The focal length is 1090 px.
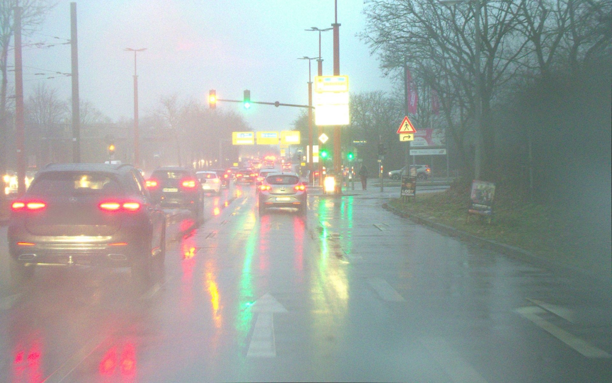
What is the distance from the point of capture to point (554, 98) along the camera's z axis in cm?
4256

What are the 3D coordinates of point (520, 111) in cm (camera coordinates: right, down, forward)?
(699, -242, 3524)

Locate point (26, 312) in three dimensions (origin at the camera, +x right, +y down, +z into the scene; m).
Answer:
(-3.45, 1.54, 13.57)

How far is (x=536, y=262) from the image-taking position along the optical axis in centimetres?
1910

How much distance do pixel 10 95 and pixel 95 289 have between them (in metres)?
16.5

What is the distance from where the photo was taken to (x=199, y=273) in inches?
540

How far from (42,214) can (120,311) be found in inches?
60.7

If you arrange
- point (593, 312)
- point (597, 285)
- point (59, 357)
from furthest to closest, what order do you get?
1. point (597, 285)
2. point (59, 357)
3. point (593, 312)

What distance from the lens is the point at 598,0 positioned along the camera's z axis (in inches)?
923

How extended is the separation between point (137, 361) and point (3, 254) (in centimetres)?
212

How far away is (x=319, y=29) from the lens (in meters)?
64.8

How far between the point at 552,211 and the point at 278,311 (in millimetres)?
36180

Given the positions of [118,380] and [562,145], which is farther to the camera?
[562,145]

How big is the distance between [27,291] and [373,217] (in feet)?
172

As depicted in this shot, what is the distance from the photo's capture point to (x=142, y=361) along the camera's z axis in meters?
13.6

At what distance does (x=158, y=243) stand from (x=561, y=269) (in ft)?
23.1

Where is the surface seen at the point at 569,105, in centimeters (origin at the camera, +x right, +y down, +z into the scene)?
(1020, -313, 4200)

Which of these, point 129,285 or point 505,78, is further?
point 505,78

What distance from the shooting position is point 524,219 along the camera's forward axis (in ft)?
100

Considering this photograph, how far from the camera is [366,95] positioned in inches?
2563

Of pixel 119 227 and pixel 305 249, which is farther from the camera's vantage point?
pixel 305 249

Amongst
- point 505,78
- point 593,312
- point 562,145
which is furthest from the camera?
point 505,78

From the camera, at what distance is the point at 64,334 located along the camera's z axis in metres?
13.5
